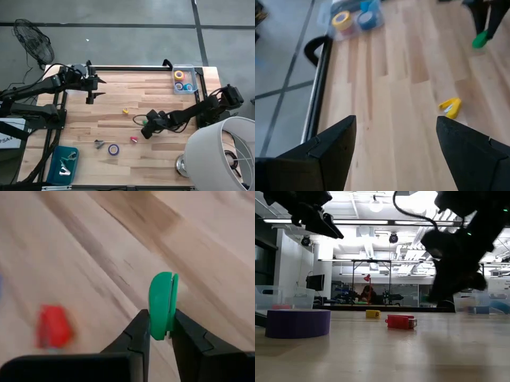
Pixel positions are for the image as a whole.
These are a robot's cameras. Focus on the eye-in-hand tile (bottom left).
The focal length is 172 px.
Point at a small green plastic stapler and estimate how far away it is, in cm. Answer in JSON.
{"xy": [161, 310], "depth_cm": 9.7}
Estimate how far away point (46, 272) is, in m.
0.186
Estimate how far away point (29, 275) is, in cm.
19.2
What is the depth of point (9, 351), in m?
0.178
